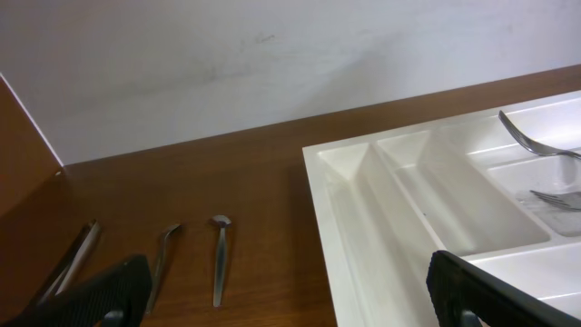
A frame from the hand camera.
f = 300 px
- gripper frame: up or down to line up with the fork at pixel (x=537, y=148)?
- down
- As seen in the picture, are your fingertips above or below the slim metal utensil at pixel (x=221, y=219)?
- below
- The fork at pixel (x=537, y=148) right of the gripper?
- yep
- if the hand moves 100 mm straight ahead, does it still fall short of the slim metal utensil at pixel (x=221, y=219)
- yep
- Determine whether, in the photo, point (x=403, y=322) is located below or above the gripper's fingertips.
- below
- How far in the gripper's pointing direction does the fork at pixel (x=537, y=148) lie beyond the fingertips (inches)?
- 11.3 in
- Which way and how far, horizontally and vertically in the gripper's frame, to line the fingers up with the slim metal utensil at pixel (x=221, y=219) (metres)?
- left: 0.094 m; down: 0.166 m
